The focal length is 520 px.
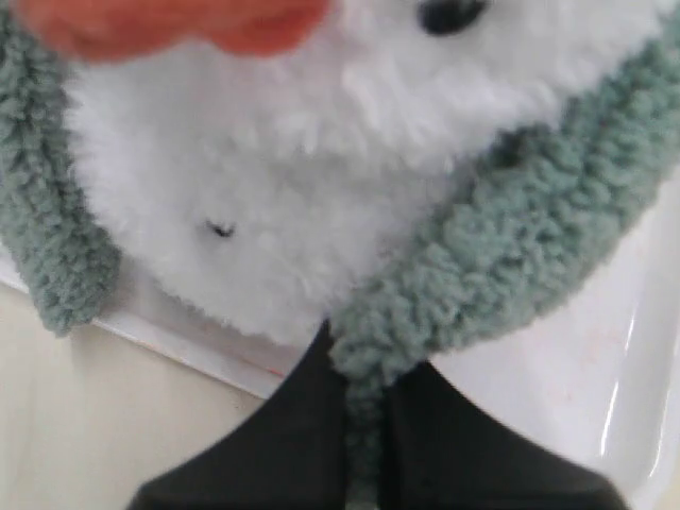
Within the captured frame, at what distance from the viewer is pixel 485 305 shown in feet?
0.29

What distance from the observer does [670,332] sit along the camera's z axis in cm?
18.5

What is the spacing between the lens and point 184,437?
171 millimetres

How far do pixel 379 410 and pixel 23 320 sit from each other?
0.15m

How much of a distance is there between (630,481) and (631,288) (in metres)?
0.07

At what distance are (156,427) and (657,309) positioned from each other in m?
0.18

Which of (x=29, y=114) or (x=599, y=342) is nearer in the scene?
(x=29, y=114)

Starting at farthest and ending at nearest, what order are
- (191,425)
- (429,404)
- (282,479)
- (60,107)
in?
(191,425)
(60,107)
(429,404)
(282,479)

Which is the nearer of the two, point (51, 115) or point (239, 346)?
point (51, 115)

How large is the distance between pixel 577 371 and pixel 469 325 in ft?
0.38

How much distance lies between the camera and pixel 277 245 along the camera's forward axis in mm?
113

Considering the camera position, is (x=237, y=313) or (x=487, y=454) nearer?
(x=487, y=454)

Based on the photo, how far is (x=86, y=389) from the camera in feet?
0.58

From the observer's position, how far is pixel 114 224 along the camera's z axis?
0.440 ft

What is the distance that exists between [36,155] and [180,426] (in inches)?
3.74

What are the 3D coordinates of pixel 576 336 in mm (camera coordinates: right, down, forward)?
(84, 36, 187)

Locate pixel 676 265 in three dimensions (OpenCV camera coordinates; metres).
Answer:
(0.125, 0.012, 0.196)

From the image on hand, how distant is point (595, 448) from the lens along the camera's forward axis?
173 mm

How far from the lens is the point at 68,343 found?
7.16 inches

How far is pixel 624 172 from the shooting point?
3.13 inches

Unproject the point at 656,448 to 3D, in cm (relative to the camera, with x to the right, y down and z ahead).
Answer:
(10.1, 6.9, 16.9)

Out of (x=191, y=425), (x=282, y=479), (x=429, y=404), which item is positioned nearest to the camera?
(x=282, y=479)

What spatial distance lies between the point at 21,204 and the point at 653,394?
0.20 m
